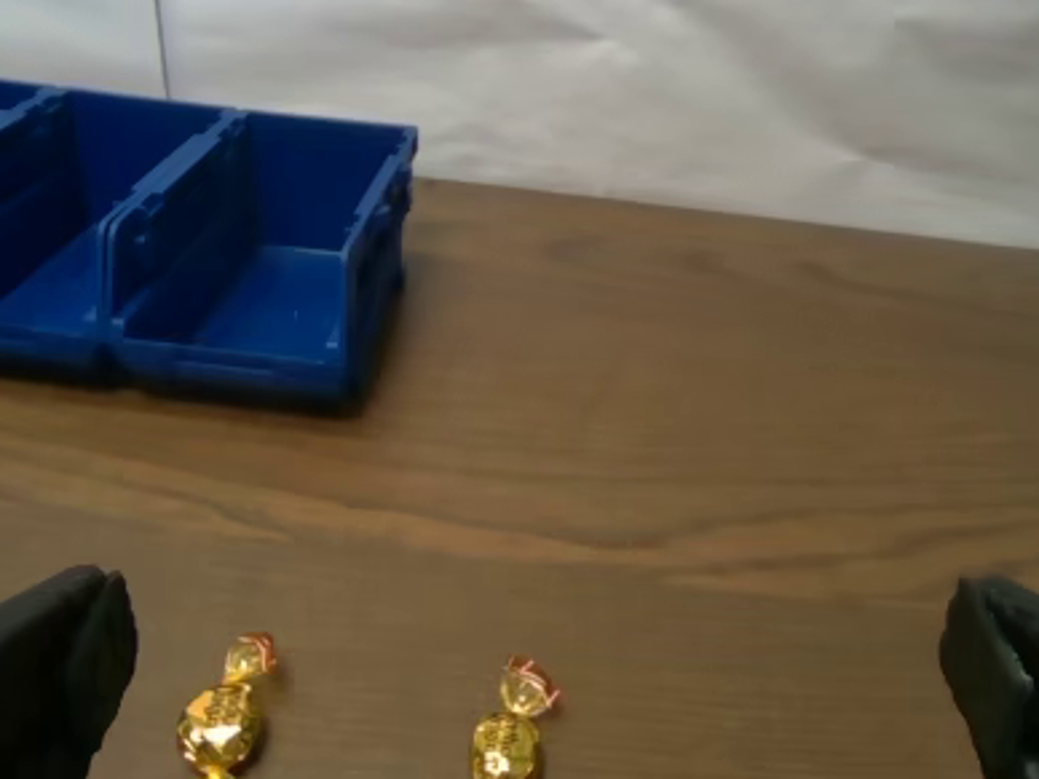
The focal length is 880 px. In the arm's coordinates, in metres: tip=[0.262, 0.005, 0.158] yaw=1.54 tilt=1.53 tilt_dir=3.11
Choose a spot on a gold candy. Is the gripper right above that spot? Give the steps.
Gold candy: at (220, 726)
Going straight down, the gripper lands: below the picture
Gap right in the picture ≈ -0.079 m
Gap up in the picture ≈ 0.079 m
Picture right, in the arm's axes = (cos(yaw), sin(yaw)) = (cos(1.54), sin(1.54)) = (0.031, 1.000)
Picture up, in the arm's axes = (-sin(yaw), cos(yaw)) = (-1.000, 0.031)
Move = gap right · picture right + gap up · picture up = -0.079 · (0.031, 1.000) + 0.079 · (-1.000, 0.031) = (-0.081, -0.077) m
New position = tip + move = (0.262, 0.005) + (-0.081, -0.077) = (0.181, -0.072) m
Length of the move = √((-0.081)² + (-0.077)²) = 0.112 m
Lined up (within 0.02 m)? 0.112 ≥ 0.02, so no
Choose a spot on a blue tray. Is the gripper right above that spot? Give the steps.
Blue tray: at (162, 228)
Going straight down, the gripper lands: below the picture
Gap right in the picture ≈ -0.166 m
Gap up in the picture ≈ 0.276 m
Picture right, in the arm's axes = (cos(yaw), sin(yaw)) = (cos(1.54), sin(1.54)) = (0.031, 1.000)
Picture up, in the arm's axes = (-sin(yaw), cos(yaw)) = (-1.000, 0.031)
Move = gap right · picture right + gap up · picture up = -0.166 · (0.031, 1.000) + 0.276 · (-1.000, 0.031) = (-0.281, -0.157) m
New position = tip + move = (0.262, 0.005) + (-0.281, -0.157) = (-0.019, -0.152) m
Length of the move = √((-0.281)² + (-0.157)²) = 0.322 m
Lined up (within 0.02 m)? 0.322 ≥ 0.02, so no
